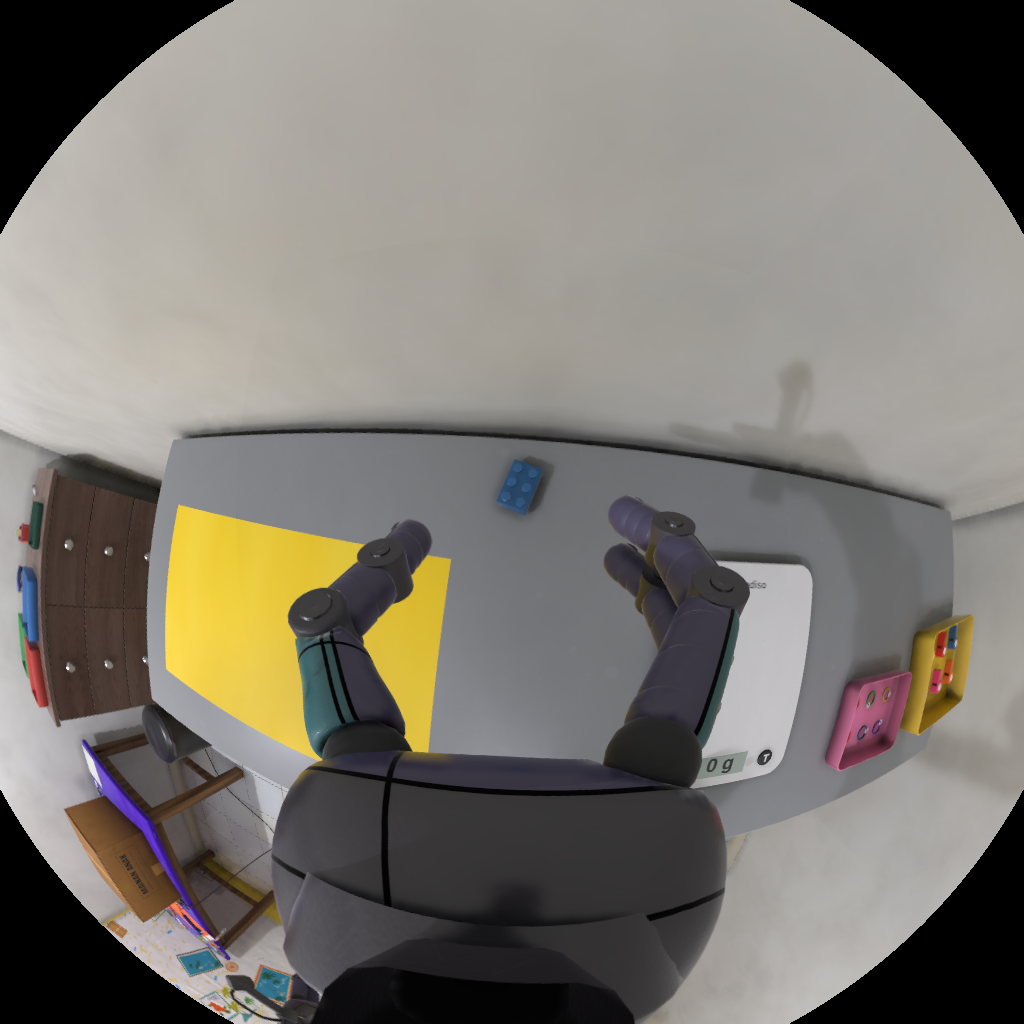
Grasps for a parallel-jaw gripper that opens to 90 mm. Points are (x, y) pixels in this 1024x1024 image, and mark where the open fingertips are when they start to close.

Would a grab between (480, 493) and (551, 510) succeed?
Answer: Yes

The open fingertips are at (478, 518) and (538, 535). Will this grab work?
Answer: No

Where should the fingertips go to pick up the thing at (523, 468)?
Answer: [[494, 478], [546, 499]]

